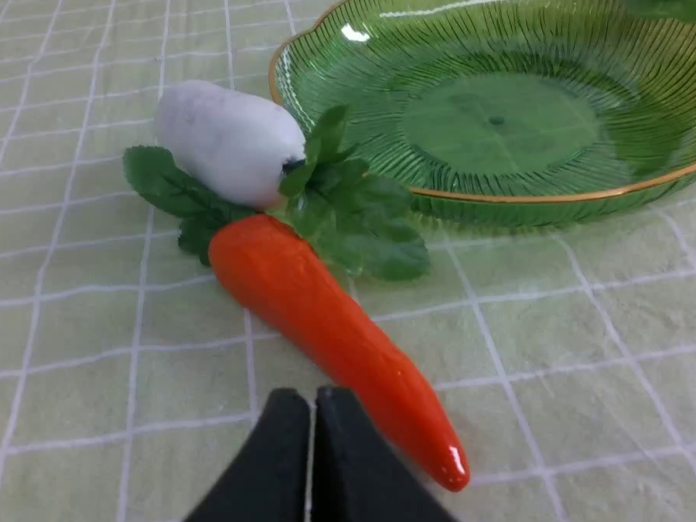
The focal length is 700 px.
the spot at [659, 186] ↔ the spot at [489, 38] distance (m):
0.19
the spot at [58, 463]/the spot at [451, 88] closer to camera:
spot at [58, 463]
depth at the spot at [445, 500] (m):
0.23
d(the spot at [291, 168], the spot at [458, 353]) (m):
0.10
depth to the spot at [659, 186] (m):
0.29
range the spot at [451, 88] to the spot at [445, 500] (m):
0.27
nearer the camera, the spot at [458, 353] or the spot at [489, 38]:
spot at [458, 353]
